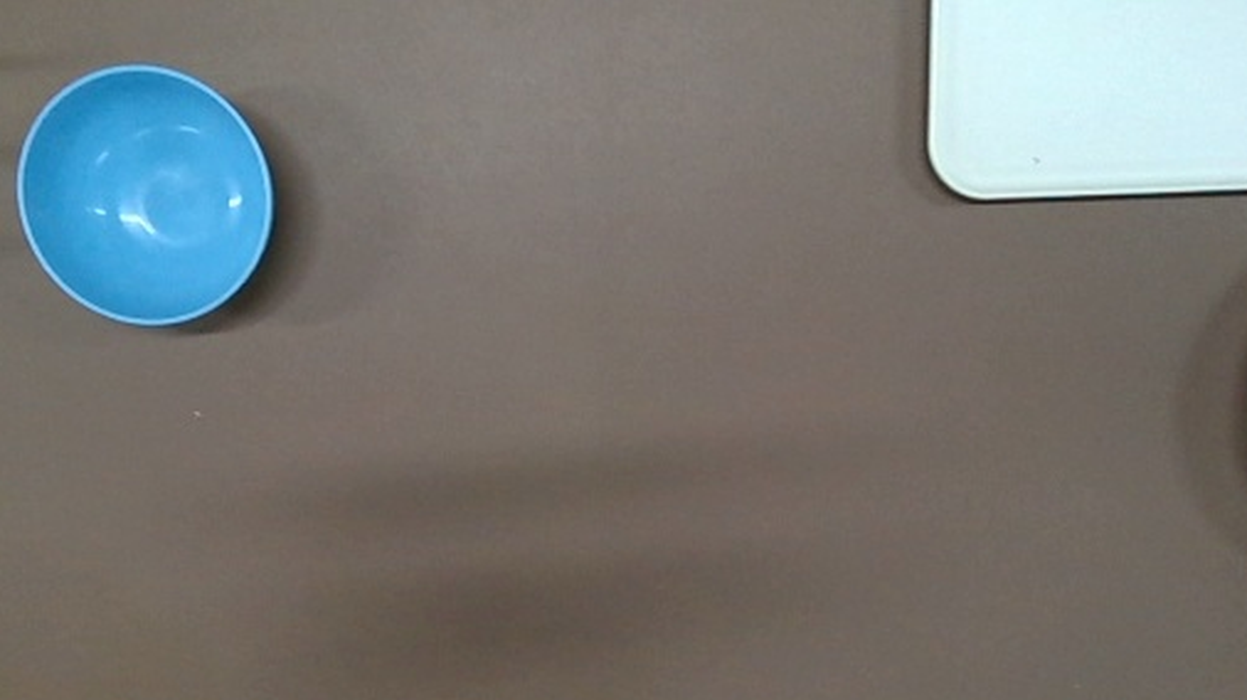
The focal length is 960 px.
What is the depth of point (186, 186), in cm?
54.0
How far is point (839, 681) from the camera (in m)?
0.596
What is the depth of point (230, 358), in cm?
56.7
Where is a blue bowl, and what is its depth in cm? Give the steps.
Pixel: (144, 171)
Opposite edges: (50, 102), (238, 290)
Apparent size = √((238 - 50)² + (290 - 102)²) = 266 px
Real size ≈ 13.6 cm
Distance from the camera = focal length × real size / apparent size = 960 × 13.6 / 266 = 49.1 cm
